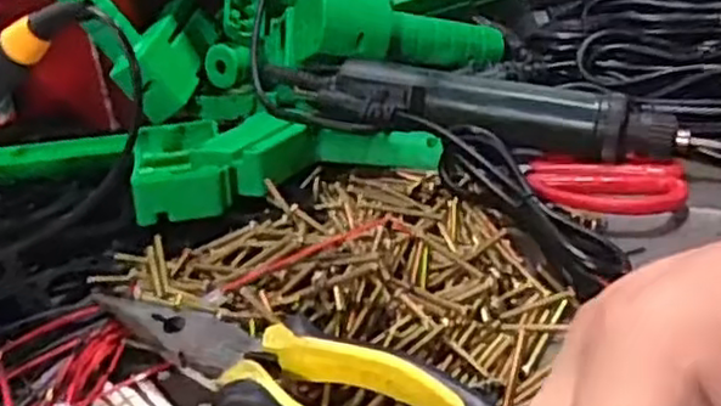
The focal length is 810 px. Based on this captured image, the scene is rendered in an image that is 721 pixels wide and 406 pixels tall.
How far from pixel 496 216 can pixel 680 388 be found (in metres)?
0.27

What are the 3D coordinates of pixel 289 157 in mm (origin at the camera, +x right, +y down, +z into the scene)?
(-42, -28, 489)

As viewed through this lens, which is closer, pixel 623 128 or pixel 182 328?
pixel 182 328

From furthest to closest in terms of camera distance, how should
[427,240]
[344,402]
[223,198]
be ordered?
[223,198]
[427,240]
[344,402]

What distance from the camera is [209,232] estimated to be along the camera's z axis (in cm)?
44.3

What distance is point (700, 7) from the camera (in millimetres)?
570

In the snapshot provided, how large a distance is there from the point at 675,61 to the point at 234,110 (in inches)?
12.62

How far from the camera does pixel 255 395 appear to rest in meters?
0.30

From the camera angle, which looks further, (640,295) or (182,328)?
(182,328)

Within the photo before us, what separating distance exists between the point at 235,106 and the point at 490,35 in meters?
0.20

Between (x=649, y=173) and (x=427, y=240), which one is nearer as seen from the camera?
(x=427, y=240)

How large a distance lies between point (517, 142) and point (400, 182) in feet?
0.25

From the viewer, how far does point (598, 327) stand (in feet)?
0.59

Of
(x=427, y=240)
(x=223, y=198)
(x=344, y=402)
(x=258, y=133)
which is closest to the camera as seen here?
(x=344, y=402)

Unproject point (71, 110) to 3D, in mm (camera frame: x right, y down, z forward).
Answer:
(-228, -75, 650)

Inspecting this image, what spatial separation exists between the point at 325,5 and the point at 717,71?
10.22 inches

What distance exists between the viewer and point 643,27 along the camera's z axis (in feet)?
1.83

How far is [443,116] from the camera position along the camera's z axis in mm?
488

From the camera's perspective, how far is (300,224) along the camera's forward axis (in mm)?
422

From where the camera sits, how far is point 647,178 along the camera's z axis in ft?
1.46

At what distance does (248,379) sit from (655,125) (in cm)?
29.1

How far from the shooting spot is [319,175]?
1.676 ft

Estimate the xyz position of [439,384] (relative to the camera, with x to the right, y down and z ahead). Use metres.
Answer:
(0.028, 0.063, 0.287)
